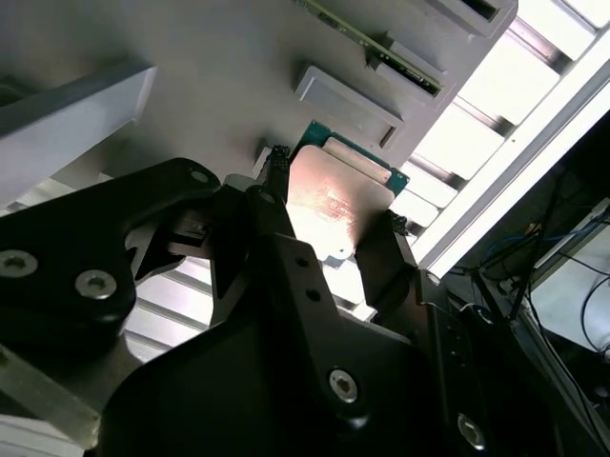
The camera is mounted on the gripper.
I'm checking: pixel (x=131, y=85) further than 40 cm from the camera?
No.

